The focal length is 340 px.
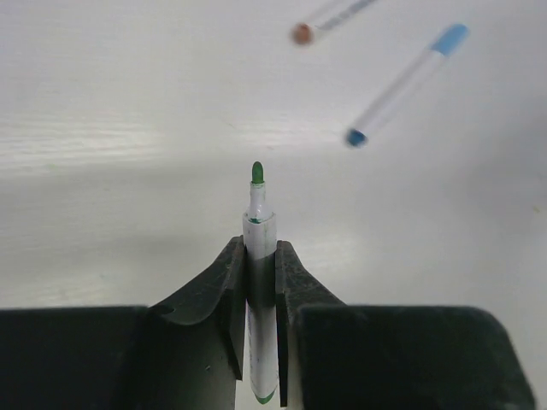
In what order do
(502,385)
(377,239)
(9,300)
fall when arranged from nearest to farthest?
(502,385)
(9,300)
(377,239)

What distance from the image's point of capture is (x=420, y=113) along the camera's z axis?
0.827ft

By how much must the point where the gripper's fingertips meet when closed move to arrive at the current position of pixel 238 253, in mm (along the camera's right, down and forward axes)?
(-8, 0, -26)

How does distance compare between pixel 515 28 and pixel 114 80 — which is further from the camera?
pixel 515 28

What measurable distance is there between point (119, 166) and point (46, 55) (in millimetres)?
70

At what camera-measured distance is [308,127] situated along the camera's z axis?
230mm

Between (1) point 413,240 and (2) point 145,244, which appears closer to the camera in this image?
(2) point 145,244

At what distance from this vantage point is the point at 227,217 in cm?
22.2

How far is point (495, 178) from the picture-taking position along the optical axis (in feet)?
0.915

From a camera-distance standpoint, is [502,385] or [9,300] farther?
[9,300]

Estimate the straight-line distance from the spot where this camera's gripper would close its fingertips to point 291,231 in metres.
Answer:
0.088

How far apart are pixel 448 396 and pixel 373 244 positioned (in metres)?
0.234

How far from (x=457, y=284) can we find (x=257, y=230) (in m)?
0.236

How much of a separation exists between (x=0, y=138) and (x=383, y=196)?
0.245m

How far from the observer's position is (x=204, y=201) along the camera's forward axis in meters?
0.217

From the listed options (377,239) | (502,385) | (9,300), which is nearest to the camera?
(502,385)

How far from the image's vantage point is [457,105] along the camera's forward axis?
26.0 cm

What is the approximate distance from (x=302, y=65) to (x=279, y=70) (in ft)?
0.053

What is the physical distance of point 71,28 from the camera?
0.184 metres

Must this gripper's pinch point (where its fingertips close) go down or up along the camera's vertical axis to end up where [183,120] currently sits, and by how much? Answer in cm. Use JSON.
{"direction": "up", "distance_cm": 7.1}

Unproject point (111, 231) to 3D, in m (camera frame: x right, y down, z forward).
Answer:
(-0.101, 0.013, 0.204)

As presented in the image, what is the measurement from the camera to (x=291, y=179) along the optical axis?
231 millimetres

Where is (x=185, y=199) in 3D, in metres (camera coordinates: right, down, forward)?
(-0.057, -0.007, 0.214)

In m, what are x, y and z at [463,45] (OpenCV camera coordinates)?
(0.145, -0.127, 0.255)

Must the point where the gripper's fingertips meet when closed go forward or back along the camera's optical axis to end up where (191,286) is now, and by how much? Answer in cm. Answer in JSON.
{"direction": "back", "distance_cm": 5.8}

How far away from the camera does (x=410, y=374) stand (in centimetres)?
3.0

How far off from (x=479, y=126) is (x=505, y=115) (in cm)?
2.8
